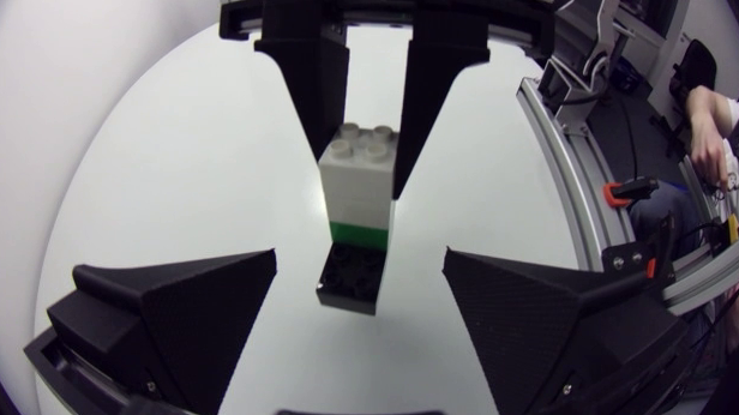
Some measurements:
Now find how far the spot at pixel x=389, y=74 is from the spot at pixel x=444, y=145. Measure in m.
0.158 metres
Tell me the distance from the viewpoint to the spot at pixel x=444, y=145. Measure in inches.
12.2 inches
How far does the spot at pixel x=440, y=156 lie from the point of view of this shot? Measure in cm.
30.2 centimetres
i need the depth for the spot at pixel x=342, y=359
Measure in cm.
20.4 centimetres
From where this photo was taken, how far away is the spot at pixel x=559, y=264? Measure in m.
0.234 metres
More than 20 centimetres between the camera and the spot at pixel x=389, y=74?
yes
